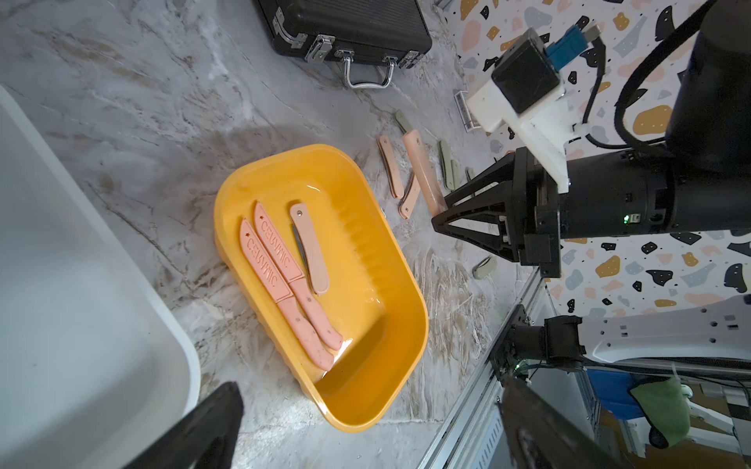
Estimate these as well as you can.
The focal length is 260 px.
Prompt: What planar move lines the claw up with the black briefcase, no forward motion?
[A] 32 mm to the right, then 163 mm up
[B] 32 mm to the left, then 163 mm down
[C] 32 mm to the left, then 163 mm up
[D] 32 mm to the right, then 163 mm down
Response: C

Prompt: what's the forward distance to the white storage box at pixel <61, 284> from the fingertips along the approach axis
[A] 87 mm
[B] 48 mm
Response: A

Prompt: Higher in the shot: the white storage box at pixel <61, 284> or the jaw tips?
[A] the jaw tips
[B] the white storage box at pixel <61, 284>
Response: B

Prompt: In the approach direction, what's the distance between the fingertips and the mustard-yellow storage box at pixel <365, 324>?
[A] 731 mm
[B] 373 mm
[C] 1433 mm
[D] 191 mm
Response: D

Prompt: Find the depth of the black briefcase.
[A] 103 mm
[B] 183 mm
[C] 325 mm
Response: C

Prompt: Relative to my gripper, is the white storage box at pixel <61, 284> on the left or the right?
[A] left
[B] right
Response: A

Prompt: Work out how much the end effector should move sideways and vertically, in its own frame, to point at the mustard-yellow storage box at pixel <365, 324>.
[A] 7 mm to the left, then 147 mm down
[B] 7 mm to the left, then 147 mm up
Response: A

